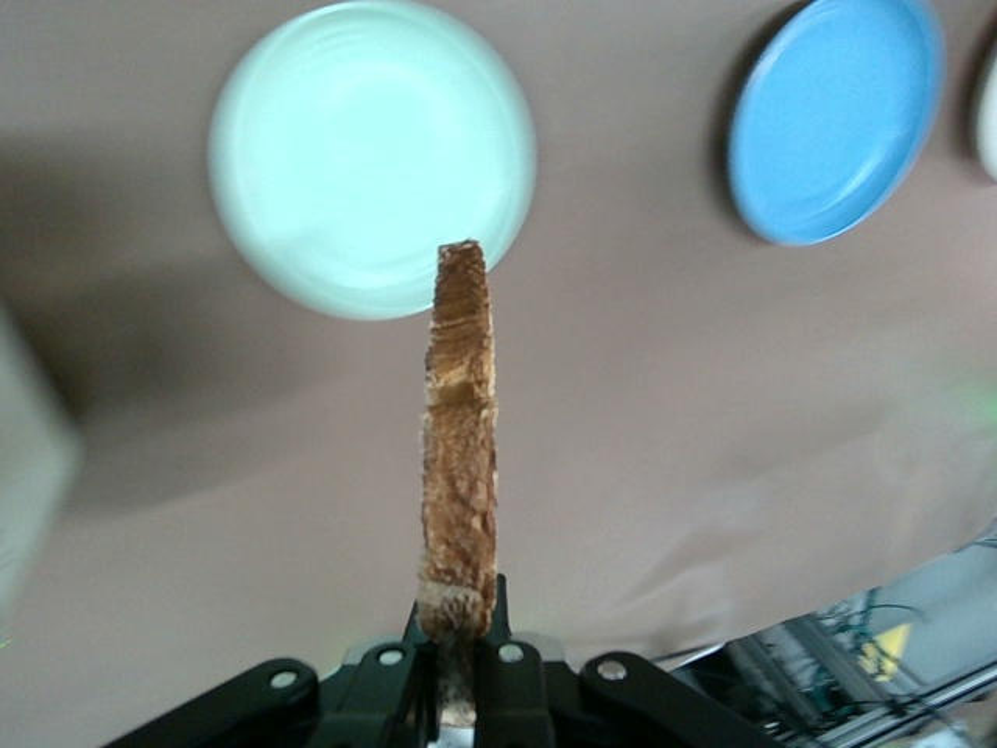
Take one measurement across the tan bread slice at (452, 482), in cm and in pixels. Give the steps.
Physical size ≈ 1.5 cm
Opposite edges: (423, 481), (493, 484)
Size in pixels = √((493 - 423)² + (484 - 481)²) = 70 px
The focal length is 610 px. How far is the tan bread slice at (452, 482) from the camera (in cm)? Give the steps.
Depth = focal length × physical size / size in pixels = 610 × 1.5 / 70 = 13.1 cm
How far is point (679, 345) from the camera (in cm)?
58.0
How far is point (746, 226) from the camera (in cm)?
53.8
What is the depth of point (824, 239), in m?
0.537
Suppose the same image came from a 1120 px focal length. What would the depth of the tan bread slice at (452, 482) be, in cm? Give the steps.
Depth = focal length × physical size / size in pixels = 1120 × 1.5 / 70 = 24.0 cm
